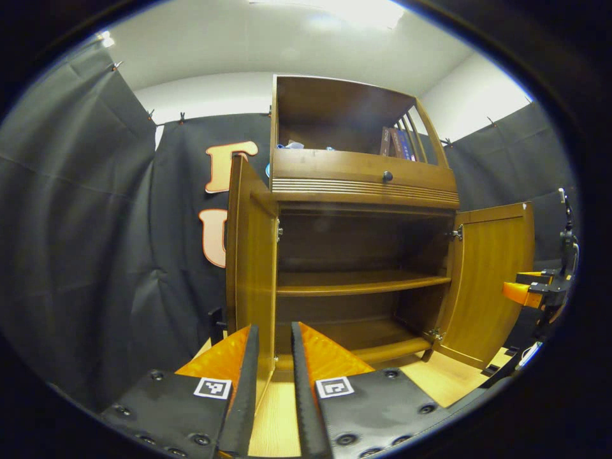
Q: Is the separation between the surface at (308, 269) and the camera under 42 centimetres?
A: No
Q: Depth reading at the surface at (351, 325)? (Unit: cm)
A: About 77.8 centimetres
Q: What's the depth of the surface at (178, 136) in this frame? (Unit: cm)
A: About 92.0 centimetres
